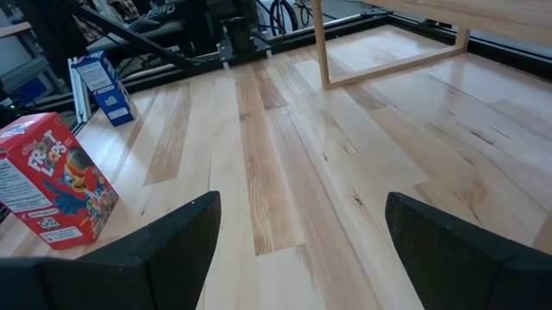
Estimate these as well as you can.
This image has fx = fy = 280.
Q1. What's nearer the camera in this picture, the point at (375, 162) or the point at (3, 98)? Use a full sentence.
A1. Comparing how far the point at (375, 162) and the point at (3, 98) are from the camera, the nearer is the point at (375, 162).

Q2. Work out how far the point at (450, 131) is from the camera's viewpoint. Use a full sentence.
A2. The scene depth at the point at (450, 131) is 32.2 cm.

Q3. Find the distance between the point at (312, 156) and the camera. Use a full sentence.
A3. The distance from the camera to the point at (312, 156) comes out to 33.9 cm.

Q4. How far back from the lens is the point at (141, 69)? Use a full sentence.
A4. Relative to the camera, the point at (141, 69) sits at a depth of 74.0 cm.

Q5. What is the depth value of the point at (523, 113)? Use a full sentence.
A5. The point at (523, 113) has a depth from the camera of 32.2 cm.

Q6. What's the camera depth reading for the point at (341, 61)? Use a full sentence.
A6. Seen from the camera, the point at (341, 61) lies at a depth of 56.1 cm.

